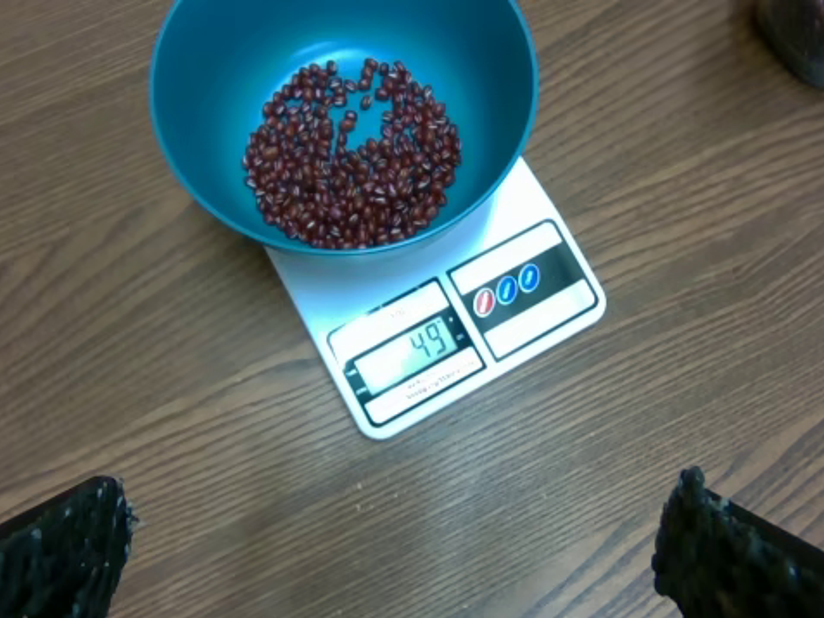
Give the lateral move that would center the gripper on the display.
right 1.0 cm
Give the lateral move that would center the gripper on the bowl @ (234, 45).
left 8.6 cm
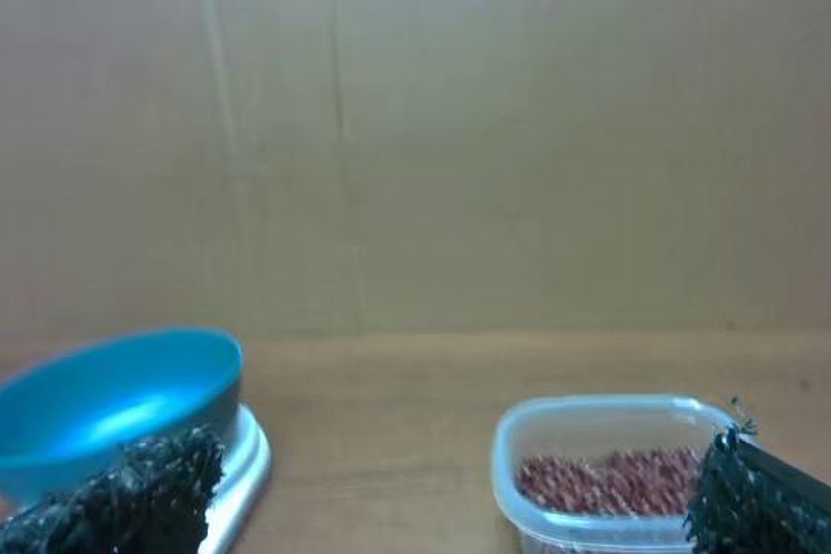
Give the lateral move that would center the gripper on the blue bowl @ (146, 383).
left 27.1 cm
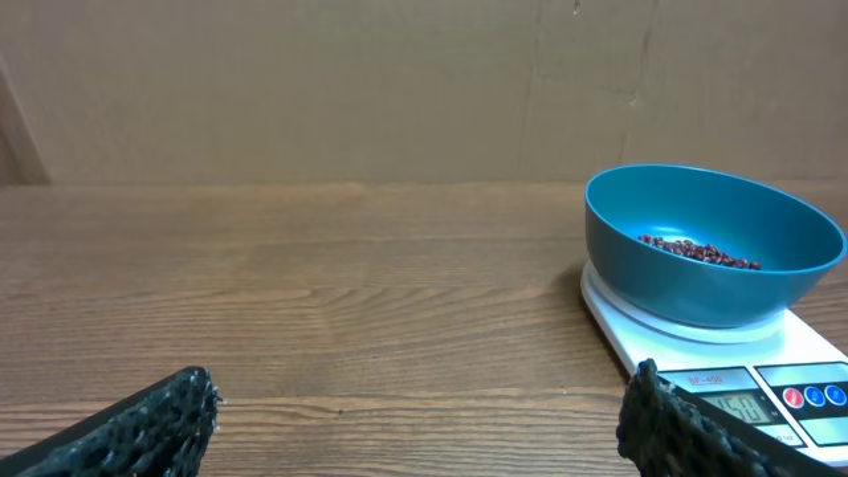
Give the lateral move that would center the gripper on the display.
right 20.0 cm
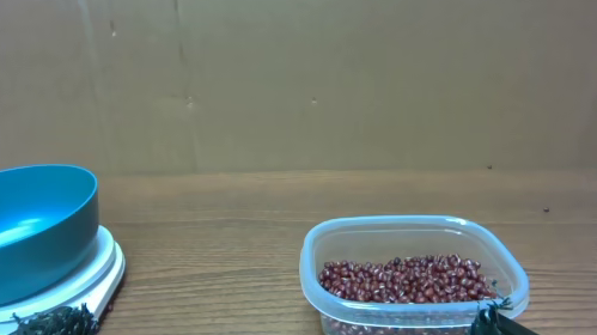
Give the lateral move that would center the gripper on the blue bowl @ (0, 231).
left 29.4 cm
